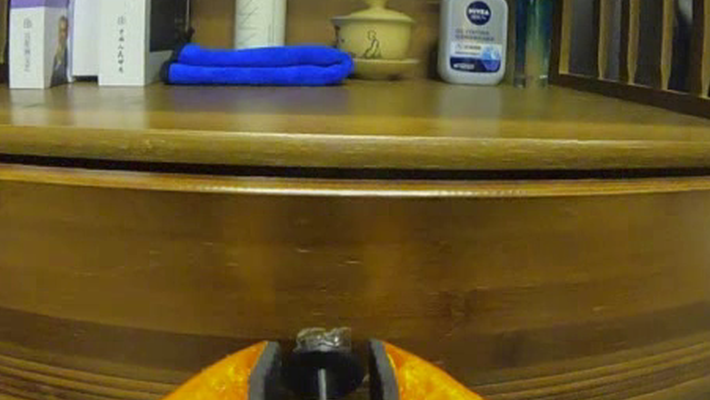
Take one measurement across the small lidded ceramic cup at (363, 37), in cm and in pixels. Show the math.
Actual size ≈ 6.6 cm
Opposite edges: (335, 39), (413, 36)
Apparent size = √((413 - 335)² + (39 - 36)²) = 78 px
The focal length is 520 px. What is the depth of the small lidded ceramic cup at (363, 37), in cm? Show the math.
Distance from the camera = focal length × actual size / apparent size = 520 × 6.6 / 78 = 44.0 cm
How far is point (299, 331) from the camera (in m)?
0.155
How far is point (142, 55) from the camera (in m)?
0.321
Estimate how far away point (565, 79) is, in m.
0.481
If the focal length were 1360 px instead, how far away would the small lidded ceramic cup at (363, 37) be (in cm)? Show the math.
Distance from the camera = focal length × actual size / apparent size = 1360 × 6.6 / 78 = 115.1 cm
